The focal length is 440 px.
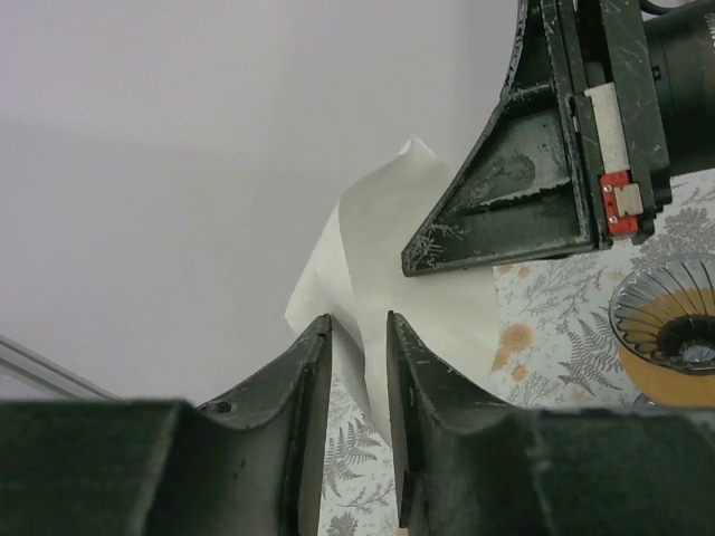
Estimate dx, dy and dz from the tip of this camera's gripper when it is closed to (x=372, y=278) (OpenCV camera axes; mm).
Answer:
(6, -16, 39)

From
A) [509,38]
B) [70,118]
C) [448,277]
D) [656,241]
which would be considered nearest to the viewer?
[448,277]

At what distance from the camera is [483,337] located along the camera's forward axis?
0.196 m

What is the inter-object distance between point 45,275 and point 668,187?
2.257 ft

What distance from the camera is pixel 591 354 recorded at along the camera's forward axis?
527 millimetres

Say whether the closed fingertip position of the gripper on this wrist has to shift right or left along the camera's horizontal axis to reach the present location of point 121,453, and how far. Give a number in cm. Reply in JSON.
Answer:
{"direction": "left", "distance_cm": 1.6}

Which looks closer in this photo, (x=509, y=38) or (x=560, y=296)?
(x=560, y=296)

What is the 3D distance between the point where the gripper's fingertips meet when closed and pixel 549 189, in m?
0.086

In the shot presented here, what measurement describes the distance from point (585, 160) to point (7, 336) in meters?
0.732

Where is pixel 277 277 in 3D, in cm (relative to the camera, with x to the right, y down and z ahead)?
(-14.0, 1.3, 71.0)

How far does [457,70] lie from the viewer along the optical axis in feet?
2.243

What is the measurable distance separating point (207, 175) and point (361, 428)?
435 millimetres

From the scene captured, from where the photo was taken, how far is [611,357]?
0.511 metres

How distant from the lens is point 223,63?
563 millimetres

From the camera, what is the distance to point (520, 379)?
1.849 feet

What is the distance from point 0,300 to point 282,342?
39.6cm

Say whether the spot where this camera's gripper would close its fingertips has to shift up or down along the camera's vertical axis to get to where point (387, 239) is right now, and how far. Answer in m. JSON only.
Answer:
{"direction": "up", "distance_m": 0.033}

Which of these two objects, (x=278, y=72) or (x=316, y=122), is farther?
(x=316, y=122)

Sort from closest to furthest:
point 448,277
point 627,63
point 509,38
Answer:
point 627,63
point 448,277
point 509,38

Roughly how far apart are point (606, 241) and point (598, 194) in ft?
0.051

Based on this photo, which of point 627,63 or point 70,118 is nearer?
point 627,63

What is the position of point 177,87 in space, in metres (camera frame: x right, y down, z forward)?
(-0.239, -0.232, 0.555)

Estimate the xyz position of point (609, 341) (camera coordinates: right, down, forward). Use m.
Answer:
(0.296, 0.087, 0.525)

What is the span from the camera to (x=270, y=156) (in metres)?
0.631

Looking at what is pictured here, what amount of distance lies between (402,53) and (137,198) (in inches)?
16.88

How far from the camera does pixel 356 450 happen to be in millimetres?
645

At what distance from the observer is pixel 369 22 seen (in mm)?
608
